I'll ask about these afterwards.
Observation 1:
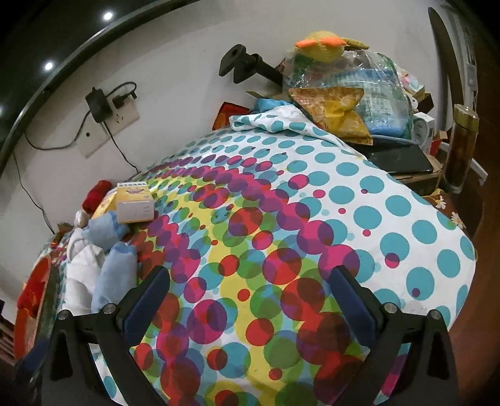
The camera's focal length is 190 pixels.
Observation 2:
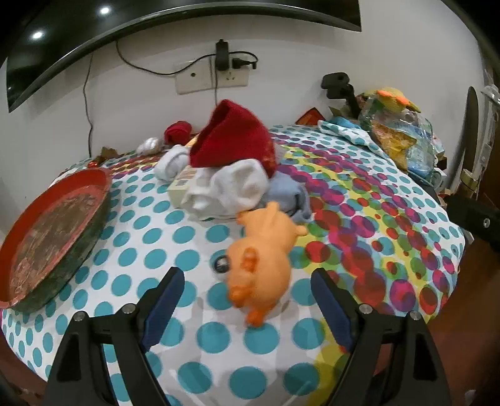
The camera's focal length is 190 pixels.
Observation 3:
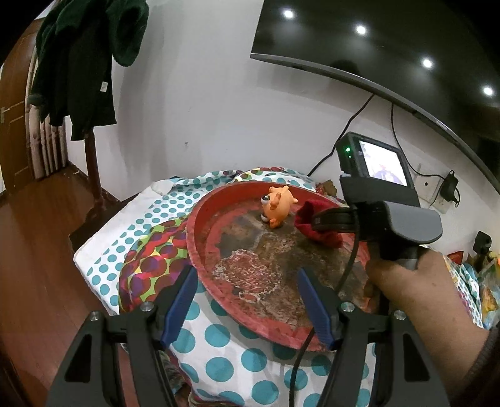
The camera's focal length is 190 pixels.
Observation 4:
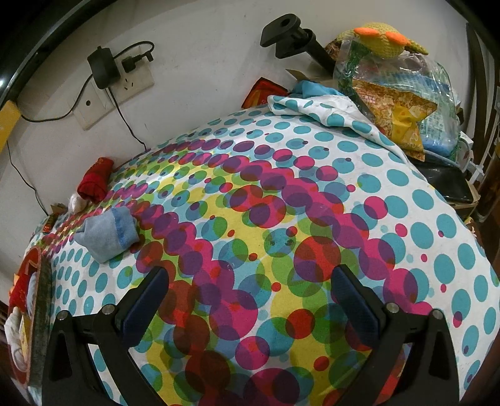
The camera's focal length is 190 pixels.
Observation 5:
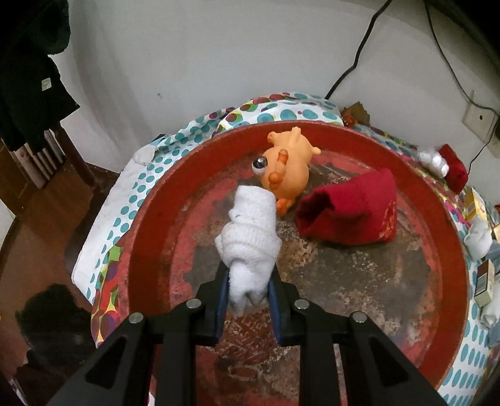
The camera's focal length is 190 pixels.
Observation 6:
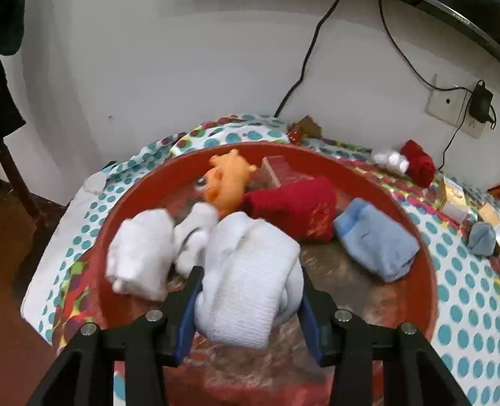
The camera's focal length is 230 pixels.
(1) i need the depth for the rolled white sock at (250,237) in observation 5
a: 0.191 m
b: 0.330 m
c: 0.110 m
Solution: c
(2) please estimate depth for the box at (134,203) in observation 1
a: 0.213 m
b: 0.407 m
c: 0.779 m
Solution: a
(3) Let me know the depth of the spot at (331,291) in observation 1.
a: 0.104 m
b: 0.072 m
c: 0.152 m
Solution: a
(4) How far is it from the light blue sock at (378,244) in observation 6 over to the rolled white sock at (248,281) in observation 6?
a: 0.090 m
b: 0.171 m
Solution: b
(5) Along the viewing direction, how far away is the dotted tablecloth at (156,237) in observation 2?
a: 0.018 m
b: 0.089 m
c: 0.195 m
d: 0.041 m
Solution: c
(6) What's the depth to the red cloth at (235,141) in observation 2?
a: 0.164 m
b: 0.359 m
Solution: a
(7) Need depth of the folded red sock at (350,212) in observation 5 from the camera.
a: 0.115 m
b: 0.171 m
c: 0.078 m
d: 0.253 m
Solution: a
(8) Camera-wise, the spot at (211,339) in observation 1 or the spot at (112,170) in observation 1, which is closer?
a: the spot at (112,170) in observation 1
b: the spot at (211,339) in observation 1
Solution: b
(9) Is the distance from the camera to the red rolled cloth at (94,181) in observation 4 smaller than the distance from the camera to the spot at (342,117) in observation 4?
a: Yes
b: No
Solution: b
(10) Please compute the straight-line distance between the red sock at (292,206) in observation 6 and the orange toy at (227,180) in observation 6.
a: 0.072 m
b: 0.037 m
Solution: a
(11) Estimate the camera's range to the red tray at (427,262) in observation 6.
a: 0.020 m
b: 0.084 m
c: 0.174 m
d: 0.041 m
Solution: c
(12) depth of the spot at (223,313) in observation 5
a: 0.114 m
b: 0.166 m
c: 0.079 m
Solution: c
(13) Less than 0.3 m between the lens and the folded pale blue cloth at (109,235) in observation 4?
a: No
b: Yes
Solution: b
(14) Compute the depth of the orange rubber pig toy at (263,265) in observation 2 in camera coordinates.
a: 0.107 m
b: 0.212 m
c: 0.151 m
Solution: a
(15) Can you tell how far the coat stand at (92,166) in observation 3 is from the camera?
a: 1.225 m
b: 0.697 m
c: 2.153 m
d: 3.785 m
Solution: b
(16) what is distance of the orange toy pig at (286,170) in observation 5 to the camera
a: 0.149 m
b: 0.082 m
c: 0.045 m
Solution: a
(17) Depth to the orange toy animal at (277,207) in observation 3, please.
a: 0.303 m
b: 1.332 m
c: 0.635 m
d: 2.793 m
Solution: a
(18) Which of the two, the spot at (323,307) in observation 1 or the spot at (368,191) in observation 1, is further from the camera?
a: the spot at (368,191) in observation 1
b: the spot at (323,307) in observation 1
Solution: a
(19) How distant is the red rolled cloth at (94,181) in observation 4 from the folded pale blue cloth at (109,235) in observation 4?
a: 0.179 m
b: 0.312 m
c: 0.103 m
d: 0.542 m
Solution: a
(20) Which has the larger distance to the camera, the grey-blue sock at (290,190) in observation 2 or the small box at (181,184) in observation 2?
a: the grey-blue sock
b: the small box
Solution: b
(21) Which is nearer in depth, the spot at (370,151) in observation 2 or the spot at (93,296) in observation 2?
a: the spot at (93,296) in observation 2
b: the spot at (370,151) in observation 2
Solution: a
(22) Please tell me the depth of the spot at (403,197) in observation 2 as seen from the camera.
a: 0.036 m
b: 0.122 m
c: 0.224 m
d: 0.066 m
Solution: c
